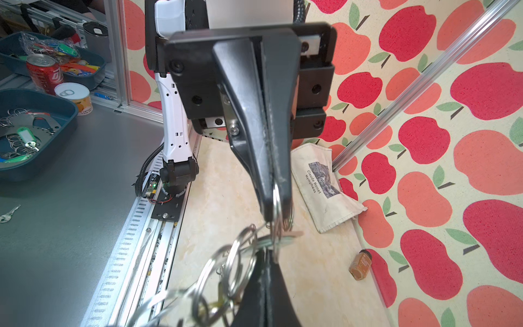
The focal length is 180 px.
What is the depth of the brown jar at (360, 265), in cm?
65.4
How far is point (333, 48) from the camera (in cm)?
11.7
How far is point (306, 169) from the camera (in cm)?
81.2
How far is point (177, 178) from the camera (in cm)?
47.3
